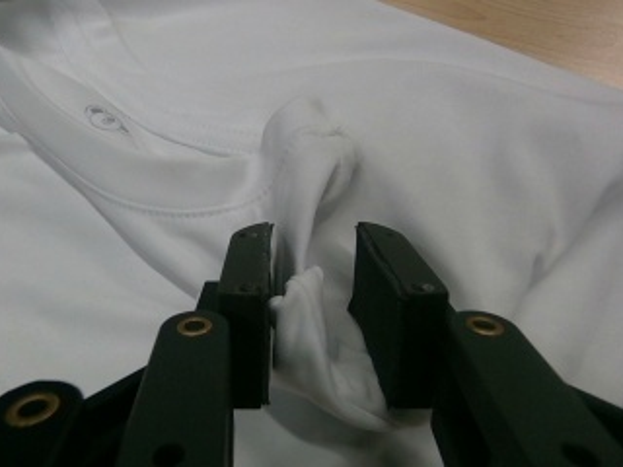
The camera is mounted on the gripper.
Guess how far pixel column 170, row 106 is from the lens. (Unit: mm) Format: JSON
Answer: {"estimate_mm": 154}
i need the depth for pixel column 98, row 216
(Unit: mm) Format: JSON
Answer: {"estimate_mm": 121}
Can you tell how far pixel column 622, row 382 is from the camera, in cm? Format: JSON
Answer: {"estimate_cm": 9.0}
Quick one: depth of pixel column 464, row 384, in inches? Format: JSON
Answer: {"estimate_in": 2.5}
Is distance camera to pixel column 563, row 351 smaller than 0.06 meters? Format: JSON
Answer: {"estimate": false}
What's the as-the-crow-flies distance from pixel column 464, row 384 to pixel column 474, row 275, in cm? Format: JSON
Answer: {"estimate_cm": 4.1}
